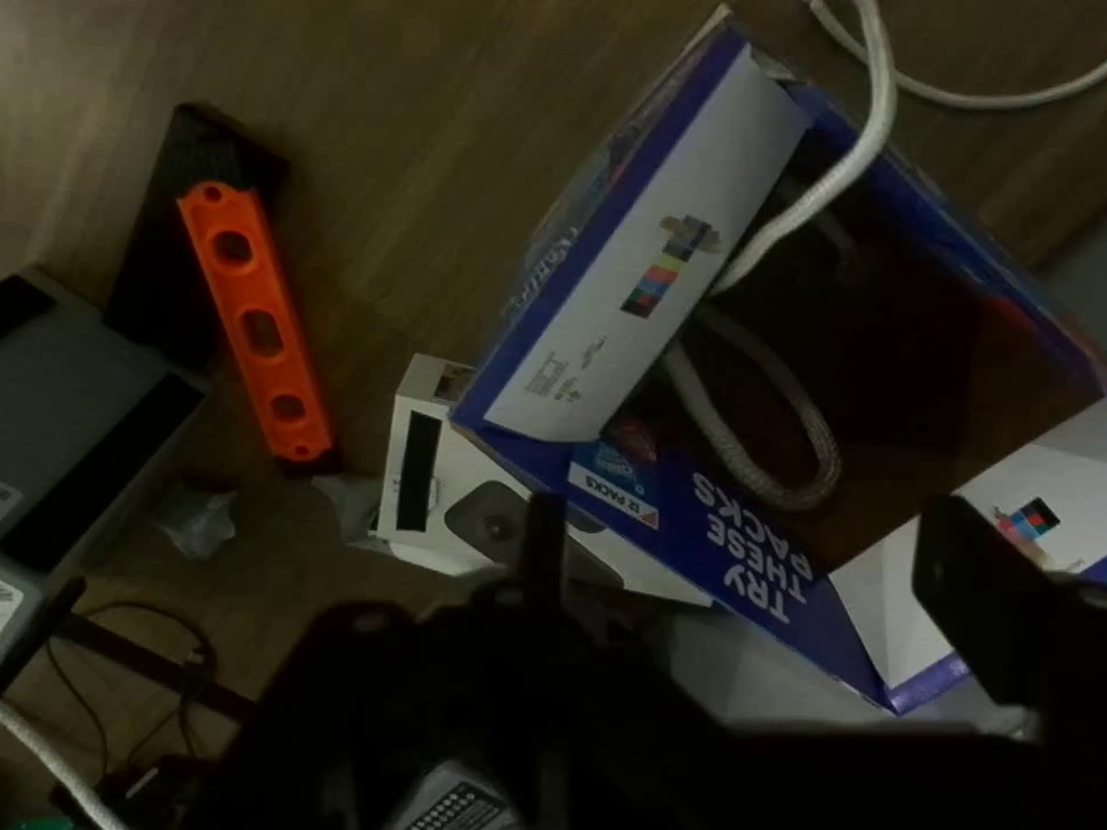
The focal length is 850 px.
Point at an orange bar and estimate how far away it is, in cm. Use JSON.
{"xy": [225, 220], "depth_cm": 48.4}
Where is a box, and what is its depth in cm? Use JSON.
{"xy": [1071, 436], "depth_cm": 37.2}
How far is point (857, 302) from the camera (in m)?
0.52
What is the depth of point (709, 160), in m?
0.28
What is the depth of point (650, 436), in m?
0.39
